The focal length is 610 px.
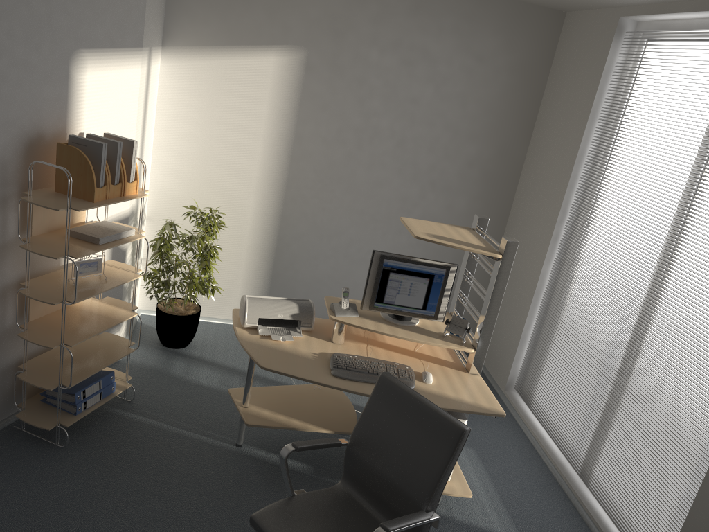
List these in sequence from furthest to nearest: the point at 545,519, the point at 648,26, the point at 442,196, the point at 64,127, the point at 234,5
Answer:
the point at 442,196 → the point at 234,5 → the point at 648,26 → the point at 545,519 → the point at 64,127

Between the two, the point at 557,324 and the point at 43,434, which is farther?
the point at 557,324

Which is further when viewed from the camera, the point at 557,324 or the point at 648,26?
the point at 557,324

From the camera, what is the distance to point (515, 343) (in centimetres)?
492

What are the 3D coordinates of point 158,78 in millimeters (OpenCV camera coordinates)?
(-1446, -1380, 4523)

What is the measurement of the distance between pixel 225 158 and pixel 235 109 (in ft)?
1.28

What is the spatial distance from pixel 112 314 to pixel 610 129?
3.51 metres

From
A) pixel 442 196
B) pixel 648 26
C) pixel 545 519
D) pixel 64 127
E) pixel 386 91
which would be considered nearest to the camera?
pixel 64 127

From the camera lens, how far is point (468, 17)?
473cm

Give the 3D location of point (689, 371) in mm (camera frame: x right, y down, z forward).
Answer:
(1742, 548, 3188)

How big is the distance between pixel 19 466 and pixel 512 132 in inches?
165

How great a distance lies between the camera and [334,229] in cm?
516

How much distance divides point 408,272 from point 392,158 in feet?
5.50

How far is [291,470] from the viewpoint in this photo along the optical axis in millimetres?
3613

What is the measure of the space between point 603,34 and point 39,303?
13.2ft

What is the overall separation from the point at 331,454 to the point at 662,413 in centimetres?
192

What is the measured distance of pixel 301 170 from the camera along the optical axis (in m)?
4.94

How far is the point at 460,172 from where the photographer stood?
5.14 metres

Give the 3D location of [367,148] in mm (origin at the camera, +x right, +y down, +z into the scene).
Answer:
(103, -948, 4960)

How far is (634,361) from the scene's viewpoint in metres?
3.61

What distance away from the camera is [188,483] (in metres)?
3.34

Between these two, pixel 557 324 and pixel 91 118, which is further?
pixel 557 324

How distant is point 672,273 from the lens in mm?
3375
